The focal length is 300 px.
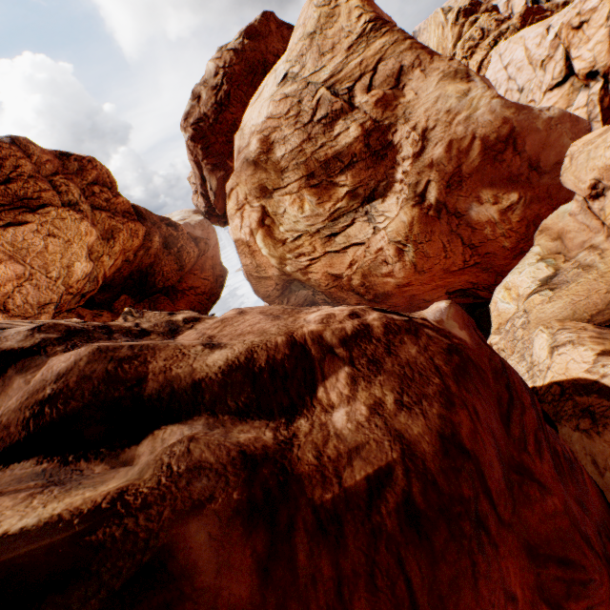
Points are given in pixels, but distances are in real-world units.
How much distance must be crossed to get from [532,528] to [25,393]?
8849 millimetres

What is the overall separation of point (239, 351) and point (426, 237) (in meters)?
19.4

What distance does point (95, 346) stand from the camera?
5320 millimetres

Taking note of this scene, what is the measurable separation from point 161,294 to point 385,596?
4082cm

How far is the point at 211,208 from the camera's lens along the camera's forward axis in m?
49.7

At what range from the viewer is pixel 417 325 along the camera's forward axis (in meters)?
6.66

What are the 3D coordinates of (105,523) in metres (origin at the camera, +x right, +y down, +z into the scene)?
(-1.97, 2.16, 3.01)

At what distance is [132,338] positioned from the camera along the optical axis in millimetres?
7797

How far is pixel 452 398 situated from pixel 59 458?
6.04 m

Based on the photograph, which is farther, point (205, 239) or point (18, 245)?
point (205, 239)

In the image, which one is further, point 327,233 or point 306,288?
point 306,288

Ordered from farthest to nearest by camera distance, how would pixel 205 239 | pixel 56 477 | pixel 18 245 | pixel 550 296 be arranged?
1. pixel 205 239
2. pixel 18 245
3. pixel 550 296
4. pixel 56 477

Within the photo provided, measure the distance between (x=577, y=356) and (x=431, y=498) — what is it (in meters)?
9.30

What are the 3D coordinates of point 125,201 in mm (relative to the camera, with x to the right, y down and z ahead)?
(-17525, -10087, 29750)

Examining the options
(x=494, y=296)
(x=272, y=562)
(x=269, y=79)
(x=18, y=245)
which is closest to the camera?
(x=272, y=562)

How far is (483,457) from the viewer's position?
491cm

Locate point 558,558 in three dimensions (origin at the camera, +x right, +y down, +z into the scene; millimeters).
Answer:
(4285, 4285, 5164)

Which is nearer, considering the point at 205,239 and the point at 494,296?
the point at 494,296

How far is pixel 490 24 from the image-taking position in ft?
177

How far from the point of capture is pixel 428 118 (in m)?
20.9

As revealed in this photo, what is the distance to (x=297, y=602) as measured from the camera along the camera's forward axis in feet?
10.5

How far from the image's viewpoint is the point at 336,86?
934 inches

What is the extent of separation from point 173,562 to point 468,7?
88431 millimetres
